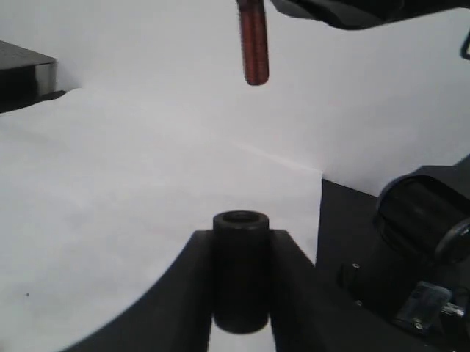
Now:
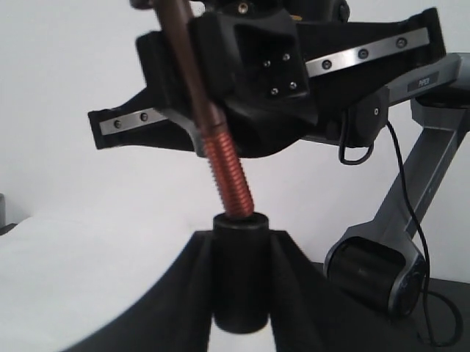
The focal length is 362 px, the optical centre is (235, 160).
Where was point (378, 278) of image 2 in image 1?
[437, 221]
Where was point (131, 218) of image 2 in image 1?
[177, 109]
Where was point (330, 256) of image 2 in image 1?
[390, 187]
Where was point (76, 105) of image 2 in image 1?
out of view
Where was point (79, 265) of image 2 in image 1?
[124, 143]
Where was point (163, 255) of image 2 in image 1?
[204, 151]
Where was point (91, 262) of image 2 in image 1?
[136, 144]
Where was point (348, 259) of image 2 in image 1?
[406, 196]
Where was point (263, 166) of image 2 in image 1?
[325, 81]
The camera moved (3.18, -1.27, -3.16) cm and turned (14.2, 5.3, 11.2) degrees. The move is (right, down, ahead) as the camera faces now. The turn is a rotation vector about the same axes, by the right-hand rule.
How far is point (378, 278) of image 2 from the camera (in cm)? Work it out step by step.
Same point in image 1: (437, 221)
Lens distortion: small
With the camera's turn undone = (437, 221) rotated by (-14.2, -5.3, -11.2) degrees = (422, 274)
Disparity in x = 422 − 378 = 44 px
Pixels from centre = 422 − 235 = 187 px
Depth = (focal length × move right − pixels from centre × move ahead) ÷ disparity = (362 × 3.18 − 187 × (-3.16)) ÷ 44 = (1151.16 − (-590.92)) ÷ 44 = 1742.08 ÷ 44 = 39.6 cm
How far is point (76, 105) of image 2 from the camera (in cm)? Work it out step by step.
Same point in image 1: out of view, so can't triangulate
Depth by eye ≈ 76.1 cm
